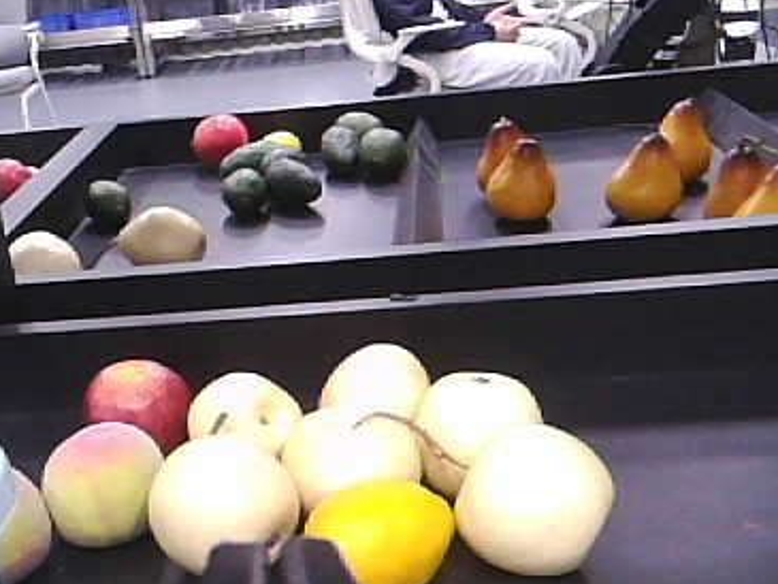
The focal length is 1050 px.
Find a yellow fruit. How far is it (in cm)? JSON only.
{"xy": [391, 527], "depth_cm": 54.8}
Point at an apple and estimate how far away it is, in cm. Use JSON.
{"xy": [139, 393], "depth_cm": 70.9}
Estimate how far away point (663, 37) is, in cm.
232.2
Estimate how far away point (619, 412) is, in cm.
74.0
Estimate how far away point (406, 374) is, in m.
0.687
